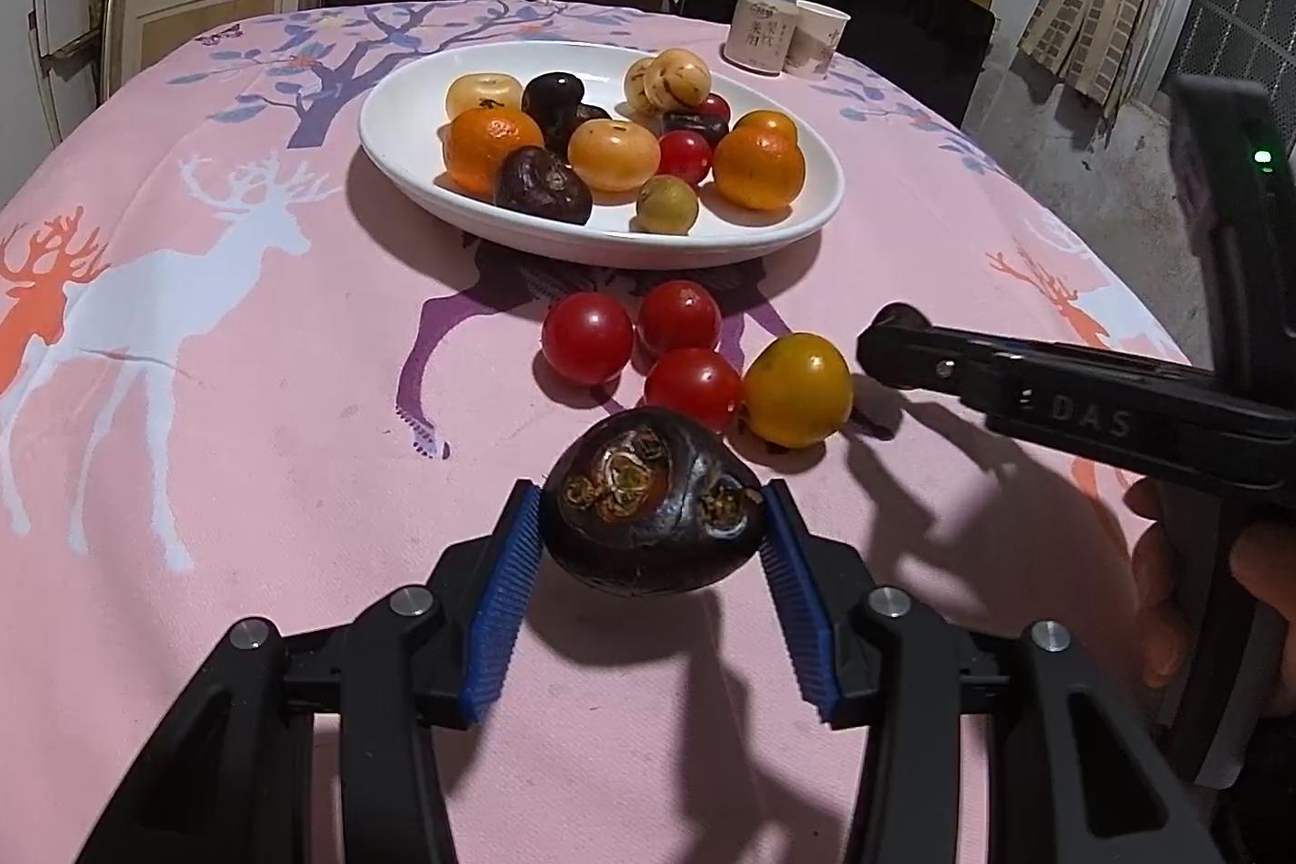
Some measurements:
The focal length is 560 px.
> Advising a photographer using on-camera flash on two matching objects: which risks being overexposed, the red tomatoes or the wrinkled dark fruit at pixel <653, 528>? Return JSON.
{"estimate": "the wrinkled dark fruit"}
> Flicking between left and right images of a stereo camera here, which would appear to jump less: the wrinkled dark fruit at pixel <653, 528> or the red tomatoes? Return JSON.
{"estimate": "the red tomatoes"}
